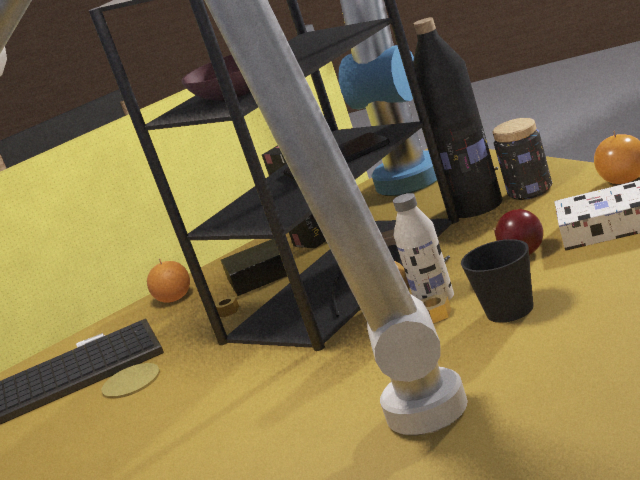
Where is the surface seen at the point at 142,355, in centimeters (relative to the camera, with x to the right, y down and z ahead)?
(-26.0, 16.9, 166.2)

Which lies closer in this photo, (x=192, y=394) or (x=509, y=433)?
(x=509, y=433)

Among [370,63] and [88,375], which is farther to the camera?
[370,63]

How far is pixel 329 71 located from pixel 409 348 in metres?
1.289

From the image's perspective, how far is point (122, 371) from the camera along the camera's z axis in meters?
1.649

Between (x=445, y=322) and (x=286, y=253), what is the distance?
0.226 meters

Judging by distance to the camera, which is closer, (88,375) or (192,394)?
(192,394)

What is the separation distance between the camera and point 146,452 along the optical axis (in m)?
1.410

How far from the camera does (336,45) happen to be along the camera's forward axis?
161.4 centimetres

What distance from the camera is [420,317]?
1221 mm

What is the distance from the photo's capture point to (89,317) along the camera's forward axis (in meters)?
2.214

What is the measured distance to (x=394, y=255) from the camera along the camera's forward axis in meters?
1.724

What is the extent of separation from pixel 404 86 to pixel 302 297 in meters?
0.573

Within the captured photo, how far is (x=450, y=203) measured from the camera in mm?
1770

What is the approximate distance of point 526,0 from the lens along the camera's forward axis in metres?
5.068

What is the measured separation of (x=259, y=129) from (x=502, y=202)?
0.705m

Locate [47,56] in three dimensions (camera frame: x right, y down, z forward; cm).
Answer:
(-135.9, -91.5, 565.7)
